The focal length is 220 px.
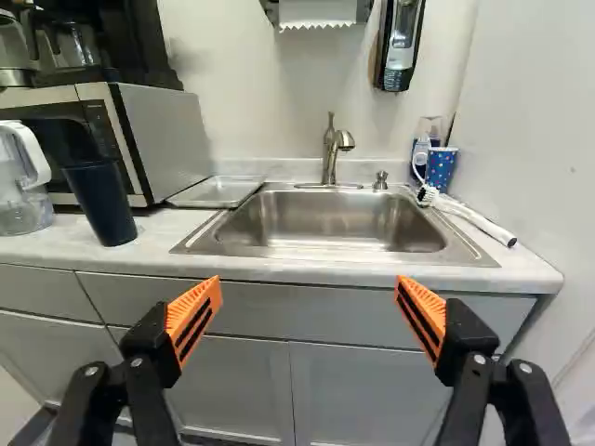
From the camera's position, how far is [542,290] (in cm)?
37.1

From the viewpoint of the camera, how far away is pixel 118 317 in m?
0.51

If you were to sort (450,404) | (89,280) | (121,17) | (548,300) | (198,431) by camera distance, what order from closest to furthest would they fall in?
(450,404), (548,300), (89,280), (121,17), (198,431)

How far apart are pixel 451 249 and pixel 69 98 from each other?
888mm

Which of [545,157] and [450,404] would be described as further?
[545,157]

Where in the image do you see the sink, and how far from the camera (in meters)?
(325, 224), 0.841 meters

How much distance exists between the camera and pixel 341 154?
35.08 inches

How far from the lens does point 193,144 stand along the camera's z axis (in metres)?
0.78

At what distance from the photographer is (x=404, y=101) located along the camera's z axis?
31.10 inches

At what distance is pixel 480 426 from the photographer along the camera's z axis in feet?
0.26

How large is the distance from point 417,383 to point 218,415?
0.60 metres

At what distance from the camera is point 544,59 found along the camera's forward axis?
407 millimetres

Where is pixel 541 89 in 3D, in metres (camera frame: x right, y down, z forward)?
(0.462, -0.282, 0.416)

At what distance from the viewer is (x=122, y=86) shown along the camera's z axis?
49.1 centimetres

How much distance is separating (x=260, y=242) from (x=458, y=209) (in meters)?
0.61

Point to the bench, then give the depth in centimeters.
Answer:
(56,247), 46.7 centimeters

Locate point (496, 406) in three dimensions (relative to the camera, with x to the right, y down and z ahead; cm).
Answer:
(9.5, 8.6, 10.7)

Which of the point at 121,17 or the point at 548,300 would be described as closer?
the point at 548,300

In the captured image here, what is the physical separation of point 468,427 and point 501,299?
0.42m
